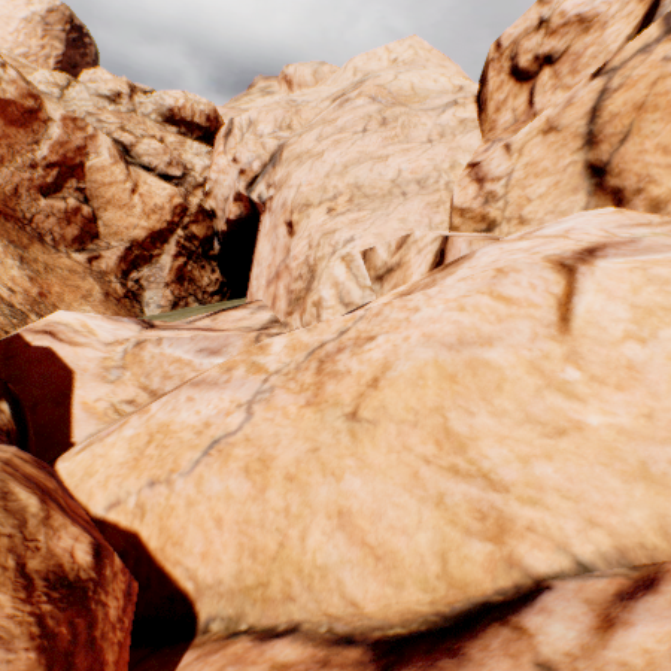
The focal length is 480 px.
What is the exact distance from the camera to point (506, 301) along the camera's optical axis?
589cm

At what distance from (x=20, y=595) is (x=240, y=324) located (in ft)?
35.9

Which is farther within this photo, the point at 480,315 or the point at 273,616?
the point at 480,315

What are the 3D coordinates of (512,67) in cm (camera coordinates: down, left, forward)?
(-795, -527, 1369)

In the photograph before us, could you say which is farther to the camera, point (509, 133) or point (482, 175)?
point (509, 133)

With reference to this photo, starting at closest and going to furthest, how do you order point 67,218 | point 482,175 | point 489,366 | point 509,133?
point 489,366 → point 482,175 → point 509,133 → point 67,218

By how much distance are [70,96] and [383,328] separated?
74.0ft

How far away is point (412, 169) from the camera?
13.9 meters

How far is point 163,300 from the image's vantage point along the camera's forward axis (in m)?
21.8

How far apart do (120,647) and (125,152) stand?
72.1 ft

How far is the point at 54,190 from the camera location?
1829 cm

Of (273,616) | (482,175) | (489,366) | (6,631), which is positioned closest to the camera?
(6,631)

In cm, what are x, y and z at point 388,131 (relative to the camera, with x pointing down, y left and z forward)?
(-685, -182, 1582)

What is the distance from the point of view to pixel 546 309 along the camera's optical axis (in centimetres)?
564

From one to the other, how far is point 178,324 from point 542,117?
11327 millimetres

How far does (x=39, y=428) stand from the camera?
9.12 metres

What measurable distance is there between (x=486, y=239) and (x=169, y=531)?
716 cm

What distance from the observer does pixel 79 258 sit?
19.1 m

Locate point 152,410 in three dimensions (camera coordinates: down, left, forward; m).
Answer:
(1.20, 2.90, 7.88)

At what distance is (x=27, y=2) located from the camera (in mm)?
80069

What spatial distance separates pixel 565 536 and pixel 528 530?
31 centimetres

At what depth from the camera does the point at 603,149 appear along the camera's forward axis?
8.44 meters

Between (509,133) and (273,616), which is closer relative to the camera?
(273,616)
